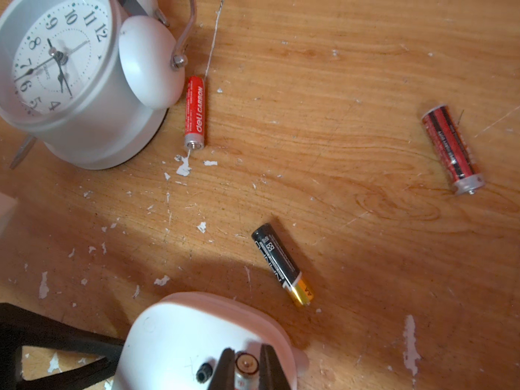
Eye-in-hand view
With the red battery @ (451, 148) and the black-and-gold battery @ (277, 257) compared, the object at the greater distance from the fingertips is the red battery.
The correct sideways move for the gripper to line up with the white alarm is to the left.
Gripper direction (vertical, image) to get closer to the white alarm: up.
